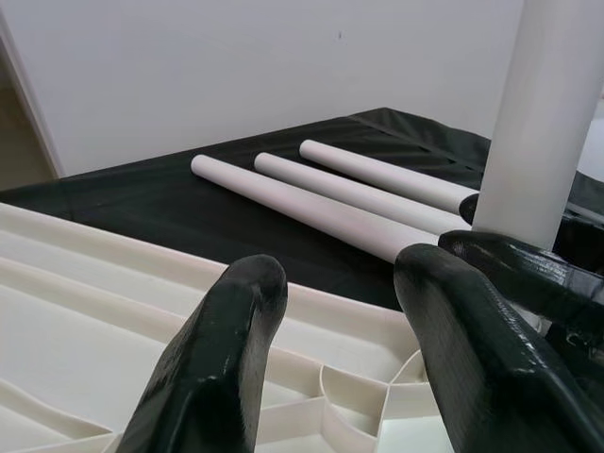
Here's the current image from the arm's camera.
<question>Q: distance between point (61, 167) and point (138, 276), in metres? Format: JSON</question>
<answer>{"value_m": 0.342}</answer>
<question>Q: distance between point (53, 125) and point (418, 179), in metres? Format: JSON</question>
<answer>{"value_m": 0.474}</answer>
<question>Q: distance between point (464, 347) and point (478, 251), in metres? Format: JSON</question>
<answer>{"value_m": 0.100}</answer>
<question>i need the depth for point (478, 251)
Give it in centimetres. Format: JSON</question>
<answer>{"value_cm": 15.6}</answer>
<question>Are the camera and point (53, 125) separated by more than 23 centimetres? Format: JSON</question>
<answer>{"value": true}</answer>
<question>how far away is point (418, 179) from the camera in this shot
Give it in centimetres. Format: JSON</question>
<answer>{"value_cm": 38.0}</answer>
